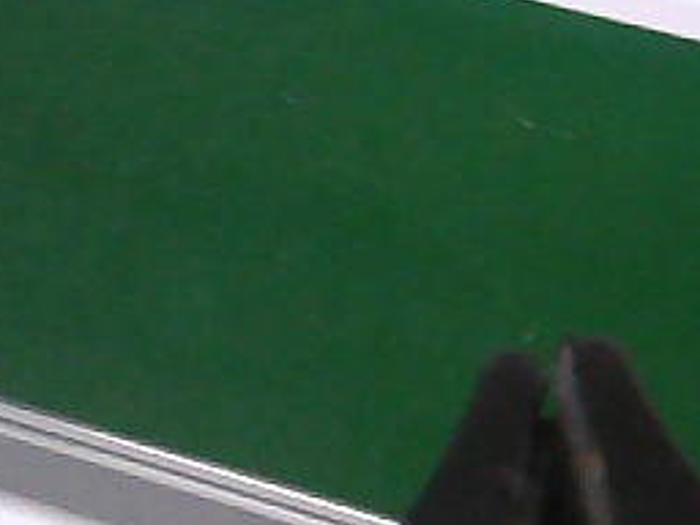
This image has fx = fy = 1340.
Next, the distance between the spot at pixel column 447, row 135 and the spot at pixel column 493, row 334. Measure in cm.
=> Taking depth into account, the spot at pixel column 447, row 135 and the spot at pixel column 493, row 334 are 5.7 cm apart.
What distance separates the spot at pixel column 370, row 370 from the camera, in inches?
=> The depth of the spot at pixel column 370, row 370 is 12.4 in.
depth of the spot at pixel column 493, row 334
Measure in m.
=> In this image, the depth of the spot at pixel column 493, row 334 is roughly 0.316 m.
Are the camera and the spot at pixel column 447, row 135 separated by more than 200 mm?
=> yes
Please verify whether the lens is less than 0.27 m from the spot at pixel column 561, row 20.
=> no
